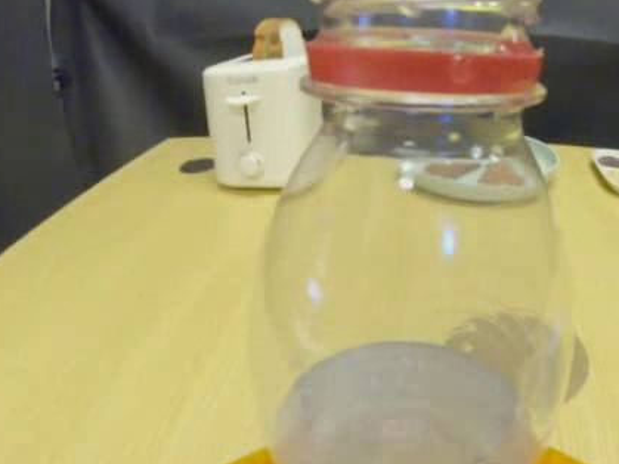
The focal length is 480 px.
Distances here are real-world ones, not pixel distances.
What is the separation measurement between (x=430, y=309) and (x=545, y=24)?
78.5 cm

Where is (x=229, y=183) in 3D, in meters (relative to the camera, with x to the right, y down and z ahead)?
(-0.098, -0.067, 0.572)

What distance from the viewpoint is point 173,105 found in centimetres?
85.0

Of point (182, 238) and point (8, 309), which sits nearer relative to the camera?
point (8, 309)

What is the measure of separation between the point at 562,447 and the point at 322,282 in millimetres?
195

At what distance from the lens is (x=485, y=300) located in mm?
69

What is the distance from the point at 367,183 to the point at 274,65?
1.569 ft

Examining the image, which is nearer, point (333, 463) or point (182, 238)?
point (333, 463)

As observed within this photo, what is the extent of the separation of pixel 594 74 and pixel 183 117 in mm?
740

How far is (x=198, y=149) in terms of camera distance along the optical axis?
74.9 cm

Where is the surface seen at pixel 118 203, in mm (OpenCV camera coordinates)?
(-243, -43, 567)

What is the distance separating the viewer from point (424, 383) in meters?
0.07

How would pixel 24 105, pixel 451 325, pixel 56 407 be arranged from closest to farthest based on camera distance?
pixel 451 325, pixel 56 407, pixel 24 105

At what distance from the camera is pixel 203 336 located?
31.3cm

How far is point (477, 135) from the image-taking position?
65 mm

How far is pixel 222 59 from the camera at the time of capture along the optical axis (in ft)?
2.59

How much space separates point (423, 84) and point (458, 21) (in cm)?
1.2

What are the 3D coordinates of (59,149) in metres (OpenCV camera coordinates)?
(-0.504, -0.186, 0.839)

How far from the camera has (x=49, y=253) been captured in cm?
45.2

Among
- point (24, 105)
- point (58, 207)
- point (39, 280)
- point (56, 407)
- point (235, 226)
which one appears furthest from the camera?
point (58, 207)

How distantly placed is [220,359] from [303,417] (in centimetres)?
22.1

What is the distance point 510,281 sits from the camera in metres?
0.07
